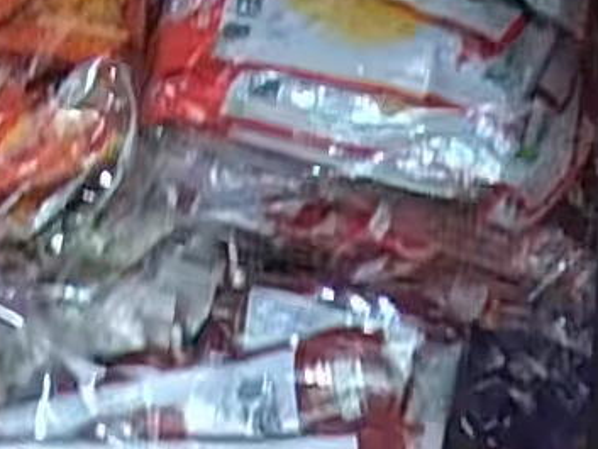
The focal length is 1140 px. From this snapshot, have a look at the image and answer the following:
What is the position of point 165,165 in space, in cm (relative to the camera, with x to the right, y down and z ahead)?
(-6.5, -2.9, 56.2)

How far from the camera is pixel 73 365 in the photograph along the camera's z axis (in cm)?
51.4

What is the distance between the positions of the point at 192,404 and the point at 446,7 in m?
0.217

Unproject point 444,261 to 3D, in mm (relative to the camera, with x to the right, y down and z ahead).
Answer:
(71, 18, 556)

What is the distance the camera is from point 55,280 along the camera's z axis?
52.8 cm

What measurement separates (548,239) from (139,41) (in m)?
0.220

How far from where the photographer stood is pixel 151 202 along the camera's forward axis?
581 millimetres

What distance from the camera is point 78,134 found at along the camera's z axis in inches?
21.55

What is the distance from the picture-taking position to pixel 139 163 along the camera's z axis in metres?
0.564

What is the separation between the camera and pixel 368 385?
1.692 ft

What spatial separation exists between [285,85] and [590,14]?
150 mm

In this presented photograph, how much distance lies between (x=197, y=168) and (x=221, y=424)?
12.2 centimetres

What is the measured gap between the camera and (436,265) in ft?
1.835

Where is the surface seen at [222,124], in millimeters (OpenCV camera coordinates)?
(-36, -47, 541)

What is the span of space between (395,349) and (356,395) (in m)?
0.027

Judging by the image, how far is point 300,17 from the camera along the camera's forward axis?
528 mm

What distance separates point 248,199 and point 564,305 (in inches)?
6.64

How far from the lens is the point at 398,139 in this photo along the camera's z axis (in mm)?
525
